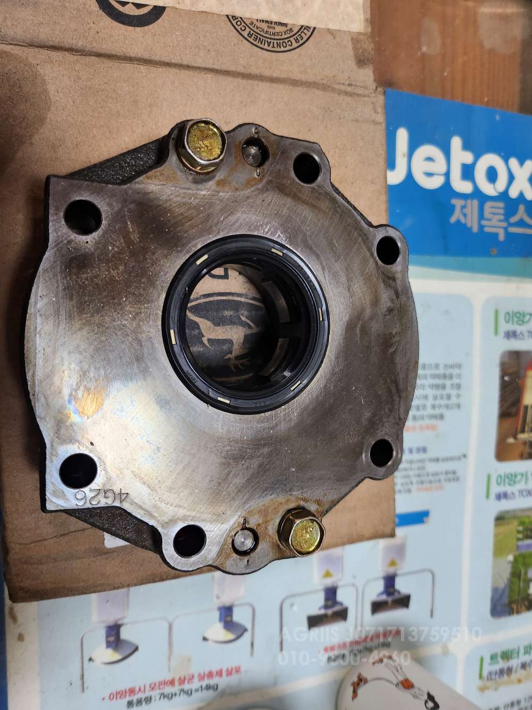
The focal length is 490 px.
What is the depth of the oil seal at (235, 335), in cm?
18.3
